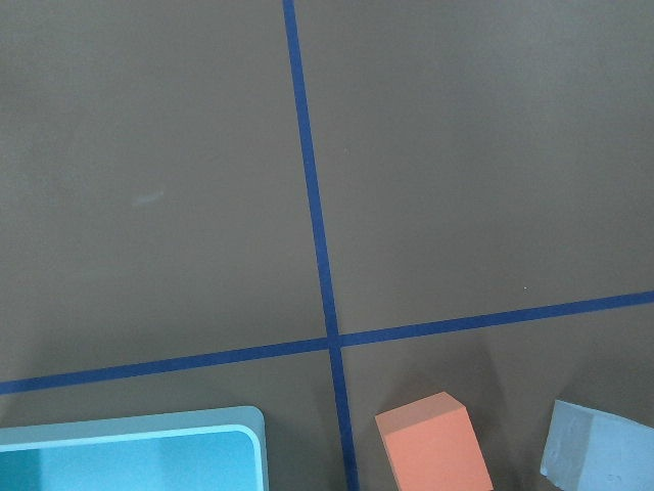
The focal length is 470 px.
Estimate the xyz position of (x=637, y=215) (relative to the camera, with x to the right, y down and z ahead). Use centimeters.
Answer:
(27.3, -2.8, 41.7)

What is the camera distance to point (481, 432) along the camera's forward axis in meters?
0.40

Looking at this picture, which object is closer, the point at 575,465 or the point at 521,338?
the point at 575,465

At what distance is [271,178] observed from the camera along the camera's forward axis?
0.41m

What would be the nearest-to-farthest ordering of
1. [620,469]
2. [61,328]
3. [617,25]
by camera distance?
[620,469], [61,328], [617,25]

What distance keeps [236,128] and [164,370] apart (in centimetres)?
21.4

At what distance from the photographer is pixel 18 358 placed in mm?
390

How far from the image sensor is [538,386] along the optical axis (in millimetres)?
400

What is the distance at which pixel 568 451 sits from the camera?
36.5 centimetres

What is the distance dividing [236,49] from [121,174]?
14.9cm

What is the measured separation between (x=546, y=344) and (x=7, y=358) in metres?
0.45

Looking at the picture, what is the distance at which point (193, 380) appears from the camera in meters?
0.39

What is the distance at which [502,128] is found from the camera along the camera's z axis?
1.380ft

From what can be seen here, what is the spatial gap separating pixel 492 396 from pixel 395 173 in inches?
8.10

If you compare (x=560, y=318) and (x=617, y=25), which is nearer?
(x=560, y=318)

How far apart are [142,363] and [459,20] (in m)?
0.41

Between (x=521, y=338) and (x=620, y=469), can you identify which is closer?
(x=620, y=469)

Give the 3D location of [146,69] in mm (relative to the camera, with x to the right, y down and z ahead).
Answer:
(-159, -157, 417)

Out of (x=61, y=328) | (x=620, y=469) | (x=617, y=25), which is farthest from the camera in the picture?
(x=617, y=25)

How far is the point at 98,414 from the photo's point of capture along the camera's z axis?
1.270ft

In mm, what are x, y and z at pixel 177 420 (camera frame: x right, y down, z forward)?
(-108, 125, 341)

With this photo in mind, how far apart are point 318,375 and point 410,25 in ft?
1.05

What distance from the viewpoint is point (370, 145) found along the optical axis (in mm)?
416
